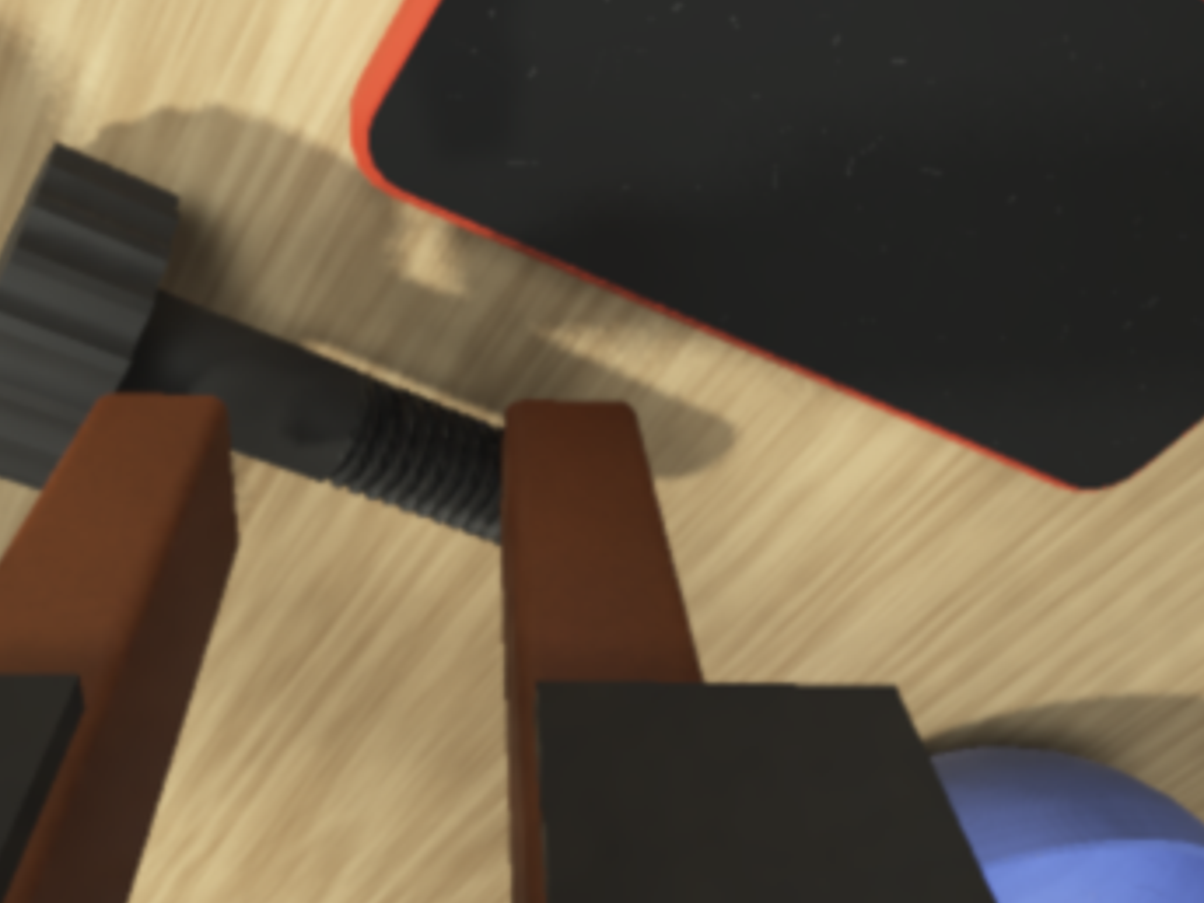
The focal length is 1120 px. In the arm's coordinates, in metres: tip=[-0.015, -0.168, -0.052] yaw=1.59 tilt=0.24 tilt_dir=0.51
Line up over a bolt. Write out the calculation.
Bolt: at (271, 386)
Spot straight below the gripper: (356, 228)
Gap right in the image ~ -0.011 m
Gap up in the image ~ -0.006 m
Image right, in the arm's axes = (cos(yaw), sin(yaw)) = (cos(1.59), sin(1.59)) = (-0.019, 1.000)
Image up, in the arm's axes = (-sin(yaw), cos(yaw)) = (-1.000, -0.019)
Move = gap right * image right + gap up * image up = -0.011 * (-0.019, 1.000) + (-0.006) * (-1.000, -0.019) = (0.006, -0.011) m
Goal = tip + move = (-0.015, -0.168) + (0.006, -0.011) = (-0.009, -0.179) m
Length of the move = sqrt(0.006**2 + (-0.011)**2) = 0.013 m
Lined up already (within 0.02 m)? 0.013 < 0.02, so yes
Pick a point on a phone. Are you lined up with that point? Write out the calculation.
Phone: at (873, 85)
Spot straight below the gripper: (356, 228)
Gap right in the image ~ 0.064 m
Gap up in the image ~ 0.023 m
Image right, in the arm's axes = (cos(yaw), sin(yaw)) = (cos(1.59), sin(1.59)) = (-0.019, 1.000)
Image up, in the arm's axes = (-sin(yaw), cos(yaw)) = (-1.000, -0.019)
Move = gap right * image right + gap up * image up = 0.064 * (-0.019, 1.000) + 0.023 * (-1.000, -0.019) = (-0.024, 0.064) m
Goal = tip + move = (-0.015, -0.168) + (-0.024, 0.064) = (-0.039, -0.104) m
Length of the move = sqrt((-0.024)**2 + 0.064**2) = 0.068 m
Lined up (within 0.02 m)? 0.068 >= 0.02, so no
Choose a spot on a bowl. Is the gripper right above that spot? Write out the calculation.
Bowl: at (1090, 813)
Spot straight below the gripper: (356, 228)
Gap right in the image ~ 0.133 m
Gap up in the image ~ -0.121 m
Image right, in the arm's axes = (cos(yaw), sin(yaw)) = (cos(1.59), sin(1.59)) = (-0.019, 1.000)
Image up, in the arm's axes = (-sin(yaw), cos(yaw)) = (-1.000, -0.019)
Move = gap right * image right + gap up * image up = 0.133 * (-0.019, 1.000) + (-0.121) * (-1.000, -0.019) = (0.118, 0.135) m
Goal = tip + move = (-0.015, -0.168) + (0.118, 0.135) = (0.103, -0.033) m
Length of the move = sqrt(0.118**2 + 0.135**2) = 0.179 m
Lined up (within 0.02 m)? 0.179 >= 0.02, so no
